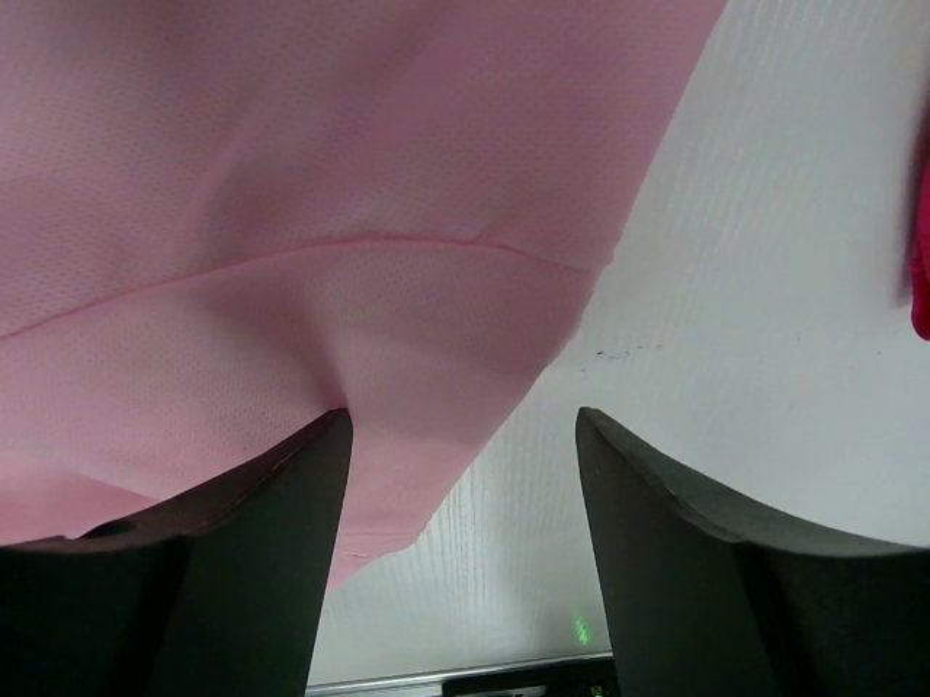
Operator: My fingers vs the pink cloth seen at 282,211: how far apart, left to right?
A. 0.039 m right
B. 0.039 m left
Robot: B
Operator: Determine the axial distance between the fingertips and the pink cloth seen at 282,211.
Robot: 0.023 m
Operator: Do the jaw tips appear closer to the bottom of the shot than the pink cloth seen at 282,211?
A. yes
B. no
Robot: A
